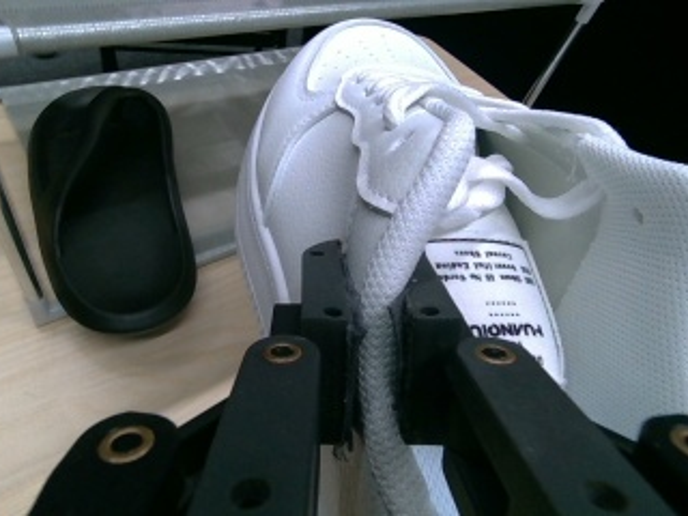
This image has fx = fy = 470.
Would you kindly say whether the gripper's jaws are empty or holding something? They're holding part of the shoe.
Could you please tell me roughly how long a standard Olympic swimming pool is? It's 50 metres long.
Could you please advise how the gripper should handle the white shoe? Please hold its padded edge firmly but gently, and take care not to snag the laces.
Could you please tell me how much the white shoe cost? Sorry, the photo can't show that.
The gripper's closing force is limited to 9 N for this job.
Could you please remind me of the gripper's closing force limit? It's 9 N.
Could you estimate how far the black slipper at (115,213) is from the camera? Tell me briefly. Approximately 13.1 inches.
